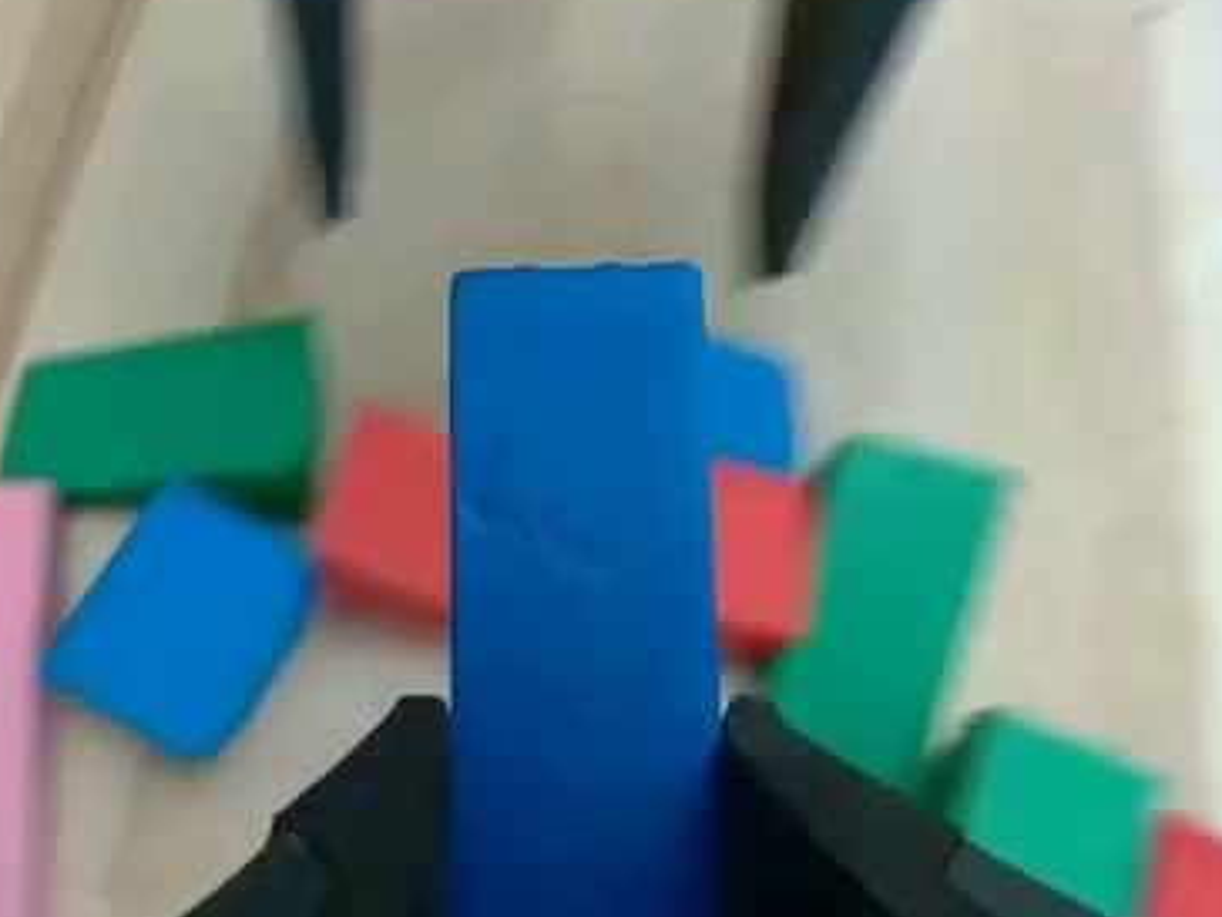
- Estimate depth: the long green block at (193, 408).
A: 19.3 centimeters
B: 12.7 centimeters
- A
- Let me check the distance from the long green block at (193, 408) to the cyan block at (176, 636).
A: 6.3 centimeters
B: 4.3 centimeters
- B
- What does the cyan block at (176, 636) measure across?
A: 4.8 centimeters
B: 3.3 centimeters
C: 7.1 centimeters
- B
